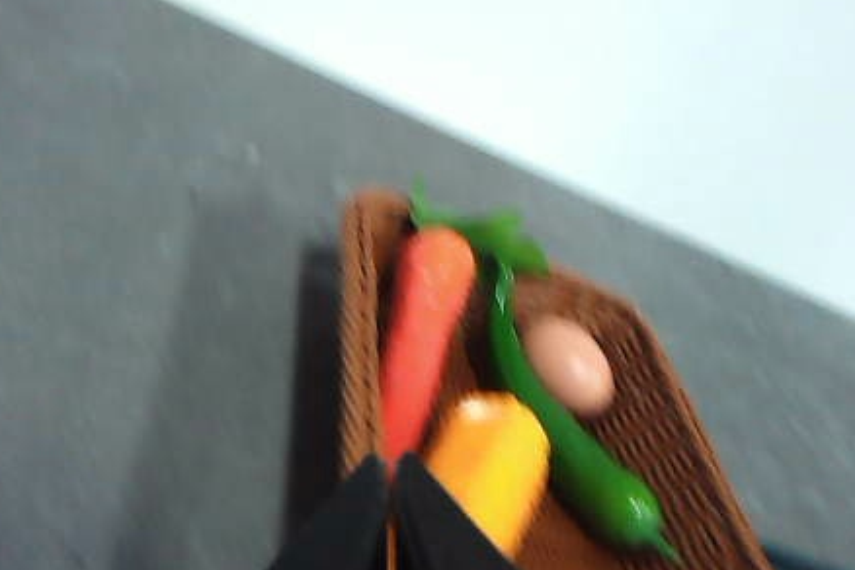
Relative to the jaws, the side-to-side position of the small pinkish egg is 9 cm right.
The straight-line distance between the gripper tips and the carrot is 28 cm.
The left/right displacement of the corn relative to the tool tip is 4 cm right.
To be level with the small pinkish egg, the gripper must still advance 31 cm.
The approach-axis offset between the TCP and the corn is 19 cm.
